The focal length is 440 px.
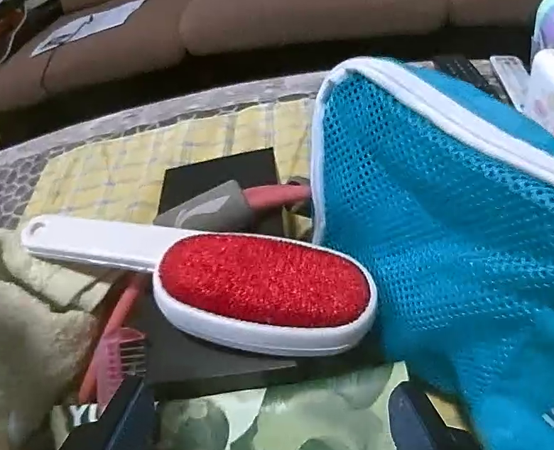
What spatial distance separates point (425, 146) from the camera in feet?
0.531

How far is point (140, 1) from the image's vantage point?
1.111m

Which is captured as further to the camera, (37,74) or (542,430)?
(37,74)

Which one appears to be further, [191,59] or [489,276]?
[191,59]

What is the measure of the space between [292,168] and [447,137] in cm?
25.8

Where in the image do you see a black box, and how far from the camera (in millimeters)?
[210, 358], 214 millimeters

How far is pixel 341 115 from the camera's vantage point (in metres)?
0.203

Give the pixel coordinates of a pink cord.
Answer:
[224, 209]

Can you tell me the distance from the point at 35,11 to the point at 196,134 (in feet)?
4.132

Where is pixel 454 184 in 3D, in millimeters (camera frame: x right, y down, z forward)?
(66, -16, 154)

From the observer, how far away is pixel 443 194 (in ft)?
0.528

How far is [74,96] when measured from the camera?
3.520 feet

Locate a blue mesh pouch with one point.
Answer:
(516, 266)

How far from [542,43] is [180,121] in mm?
471

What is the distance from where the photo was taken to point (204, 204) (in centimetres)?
25.0

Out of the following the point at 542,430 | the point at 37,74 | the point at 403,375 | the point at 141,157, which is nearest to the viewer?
the point at 542,430

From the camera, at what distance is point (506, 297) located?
142 millimetres

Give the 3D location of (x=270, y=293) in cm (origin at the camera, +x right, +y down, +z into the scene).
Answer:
(-0.3, 3.1, 19.9)

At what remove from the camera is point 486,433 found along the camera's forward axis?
174 mm

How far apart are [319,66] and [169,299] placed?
0.950m
